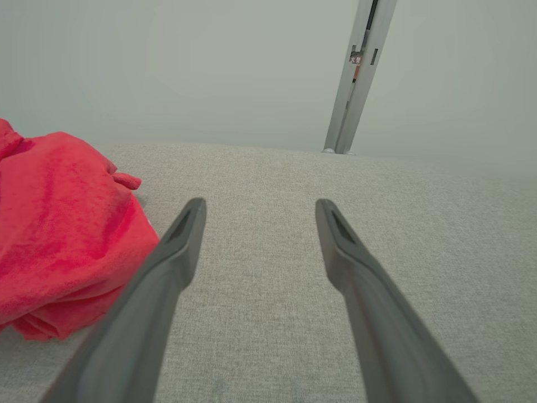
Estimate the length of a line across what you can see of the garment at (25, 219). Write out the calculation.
True span: about 14.4 cm
Edges: (24, 336), (26, 138)
Span in pixels = sqrt((26 - 24)^2 + (336 - 138)^2) = 198 px
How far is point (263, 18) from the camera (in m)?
0.571
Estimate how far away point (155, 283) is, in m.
0.071
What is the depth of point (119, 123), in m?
0.707
